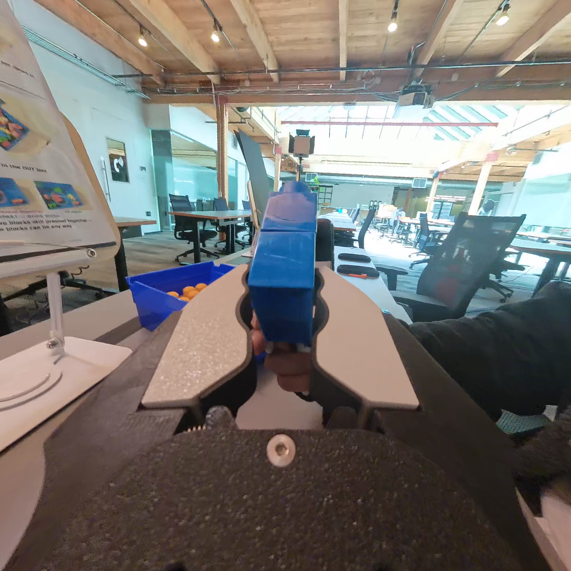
Can you tell how far the spot at <558, 233> is from the camera, in m? Number only. Answer: 4.47
How far does the camera sit from the spot at <282, 235>, in m? Number only. Answer: 0.13
how far away is the spot at <178, 65> from the camera in this shot
Measure in m. Number only. Answer: 4.71
